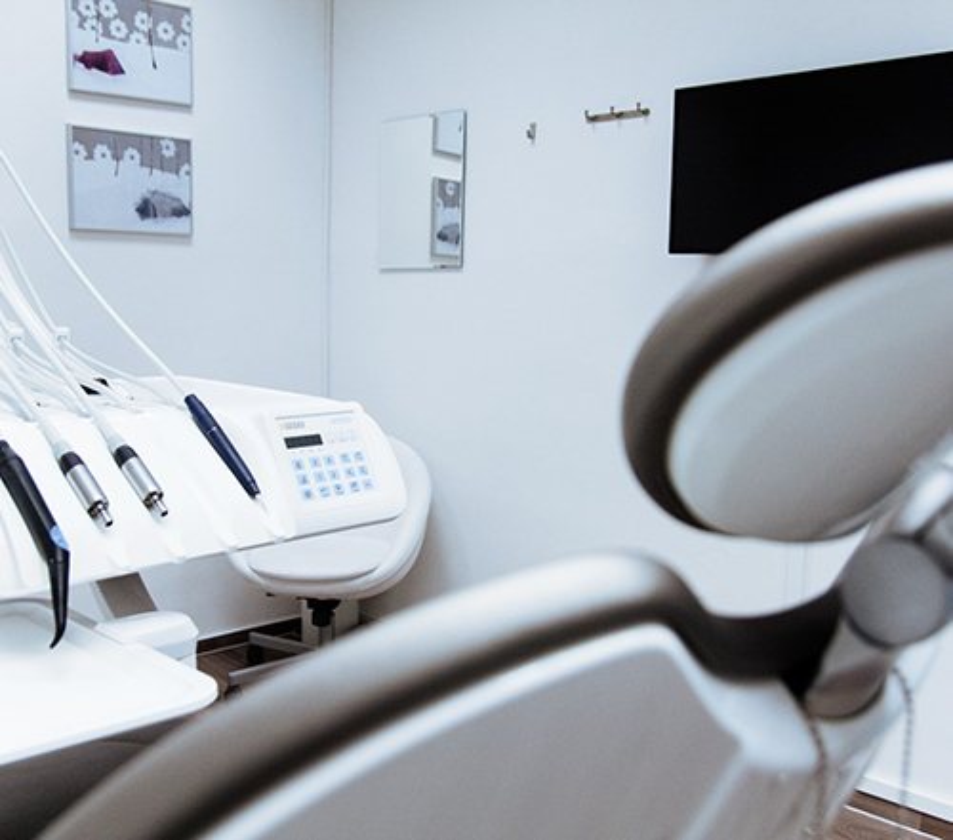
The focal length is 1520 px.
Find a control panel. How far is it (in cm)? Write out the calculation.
Location: (338, 469)
Edge pixels: (284, 416), (391, 517)
Span in the image = √((391 - 284)² + (517 - 416)²) = 147 px
Real span ≈ 22.9 cm
Depth = focal length × real span / span in the image = 1520 × 22.9 / 147 = 236.8 cm
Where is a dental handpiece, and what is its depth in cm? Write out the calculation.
Location: (222, 444)
Edge pixels: (187, 397), (256, 494)
Span in the image = √((256 - 187)² + (494 - 397)²) = 119 px
Real span ≈ 17.9 cm
Depth = focal length × real span / span in the image = 1520 × 17.9 / 119 = 228.6 cm
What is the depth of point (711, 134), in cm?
324.1
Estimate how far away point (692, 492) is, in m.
1.58
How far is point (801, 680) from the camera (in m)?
1.61
